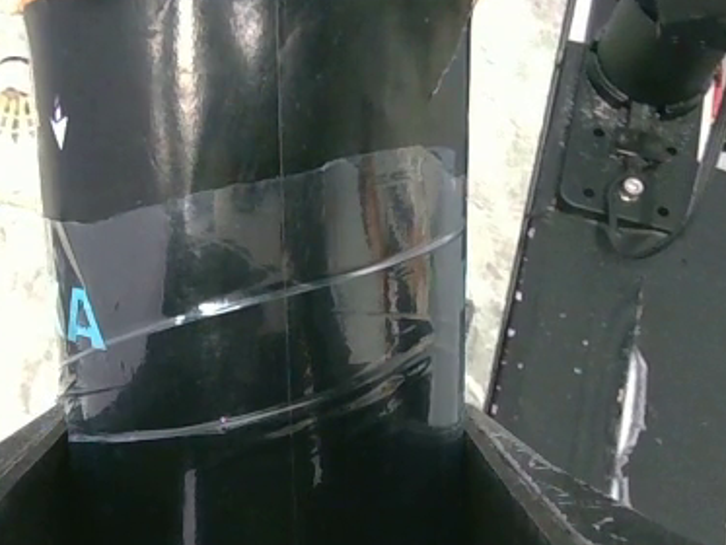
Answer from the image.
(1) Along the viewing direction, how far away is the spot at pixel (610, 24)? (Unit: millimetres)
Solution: Seen from the camera, the spot at pixel (610, 24) lies at a depth of 430 millimeters.
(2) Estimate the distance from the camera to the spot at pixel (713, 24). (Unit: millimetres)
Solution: The z-distance from the camera to the spot at pixel (713, 24) is 359 millimeters.
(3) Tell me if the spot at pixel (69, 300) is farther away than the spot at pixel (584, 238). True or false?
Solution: False.
